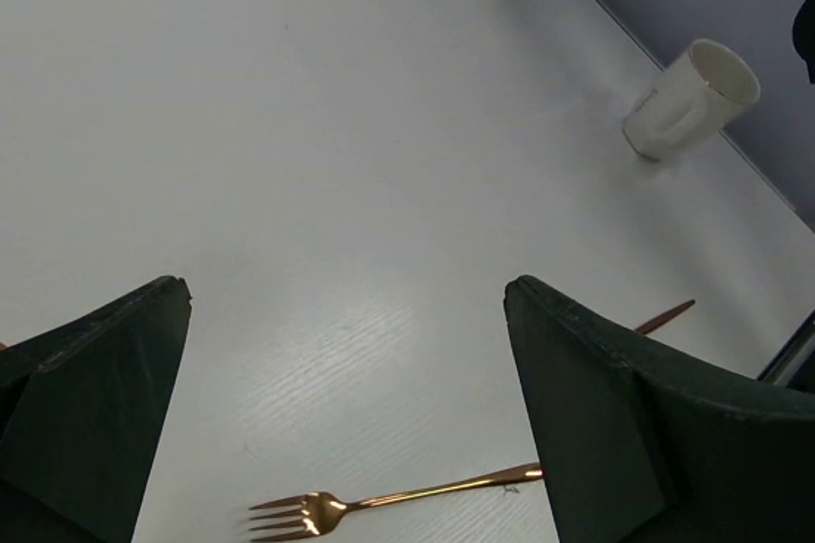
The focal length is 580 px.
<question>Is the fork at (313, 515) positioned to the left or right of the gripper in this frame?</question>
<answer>left</answer>
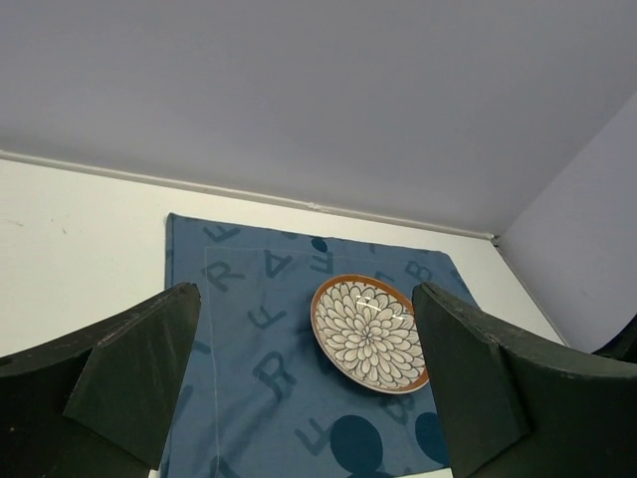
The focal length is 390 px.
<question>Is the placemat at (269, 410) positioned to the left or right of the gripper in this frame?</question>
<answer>left</answer>
